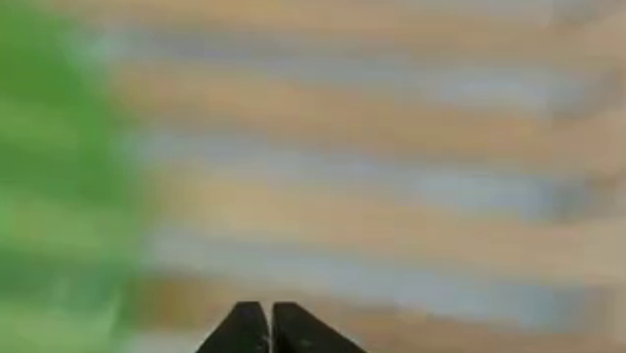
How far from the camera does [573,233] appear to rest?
0.513ft

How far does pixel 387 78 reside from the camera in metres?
0.165

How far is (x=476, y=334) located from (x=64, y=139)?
4.31 inches

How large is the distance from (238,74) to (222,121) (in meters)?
0.013

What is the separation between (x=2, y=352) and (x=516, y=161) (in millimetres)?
130

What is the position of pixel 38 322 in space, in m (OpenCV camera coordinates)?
(-0.066, 0.035, 0.144)

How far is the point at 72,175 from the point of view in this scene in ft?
0.507

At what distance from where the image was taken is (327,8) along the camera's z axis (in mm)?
170

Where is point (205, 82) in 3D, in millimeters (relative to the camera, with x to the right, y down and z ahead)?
(-28, -24, 163)

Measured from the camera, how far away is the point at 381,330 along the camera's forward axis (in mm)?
148

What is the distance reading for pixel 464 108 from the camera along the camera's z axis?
6.46 inches

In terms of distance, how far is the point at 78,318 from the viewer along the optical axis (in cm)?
14.5

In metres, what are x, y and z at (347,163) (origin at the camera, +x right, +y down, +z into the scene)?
(0.008, -0.003, 0.159)

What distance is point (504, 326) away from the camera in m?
0.150

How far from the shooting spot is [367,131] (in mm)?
162

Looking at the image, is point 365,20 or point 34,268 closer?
point 34,268

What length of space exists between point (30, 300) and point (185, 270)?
38 millimetres

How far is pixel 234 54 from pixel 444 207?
0.064 meters

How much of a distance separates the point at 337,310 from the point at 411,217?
1.11 inches

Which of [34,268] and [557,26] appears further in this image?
[557,26]
